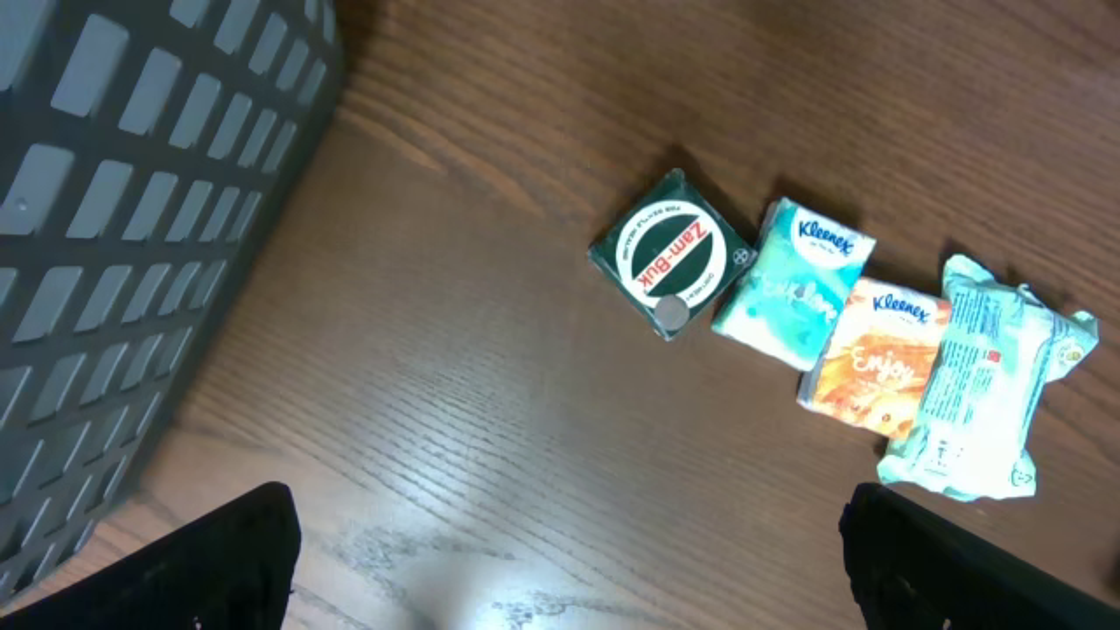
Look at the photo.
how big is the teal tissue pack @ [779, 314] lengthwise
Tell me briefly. 7.3 centimeters, roughly.
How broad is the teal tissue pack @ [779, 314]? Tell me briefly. roughly 4.9 centimeters
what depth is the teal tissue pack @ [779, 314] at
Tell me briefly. About 28.1 centimeters from the camera.
